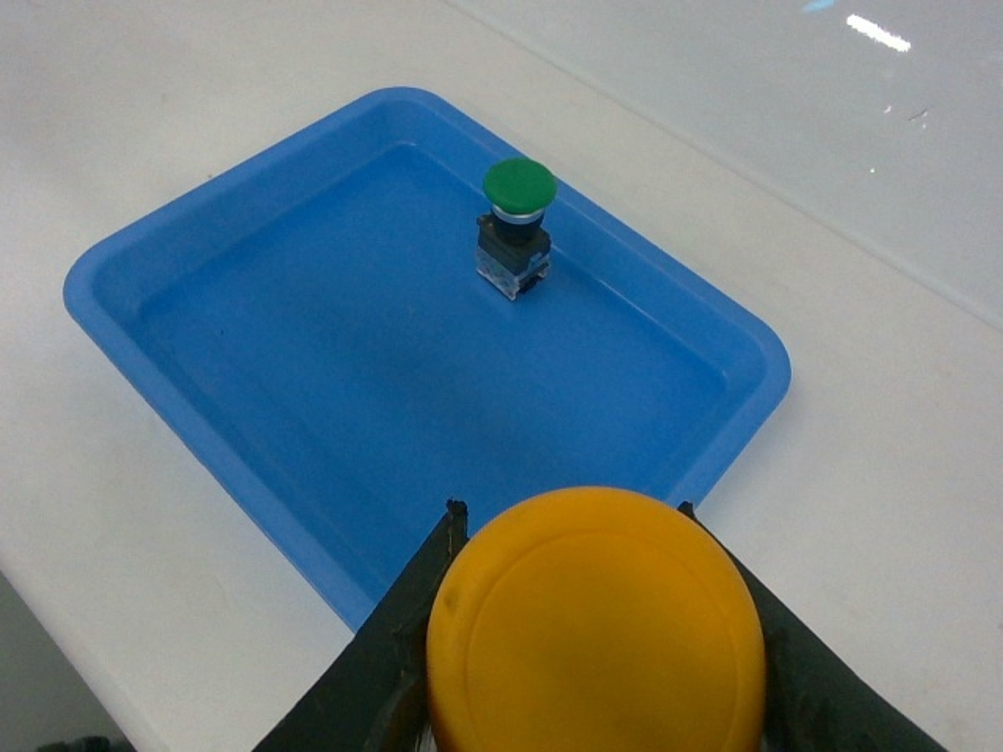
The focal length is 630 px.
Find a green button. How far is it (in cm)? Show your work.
Location: (521, 187)
Opposite edges: (483, 186), (555, 186)
Apparent size = 555 - 483 = 72 px
True size ≈ 3.7 cm
Depth = focal length · true size / apparent size = 630 · 3.7 / 72 = 32.4 cm
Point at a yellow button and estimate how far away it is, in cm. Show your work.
Location: (593, 625)
Opposite edges: (430, 619), (757, 619)
Apparent size = 757 - 430 = 327 px
True size ≈ 3.8 cm
Depth = focal length · true size / apparent size = 630 · 3.8 / 327 = 7.3 cm
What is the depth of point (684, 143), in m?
0.472
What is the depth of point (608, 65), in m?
0.492
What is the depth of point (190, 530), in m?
0.296
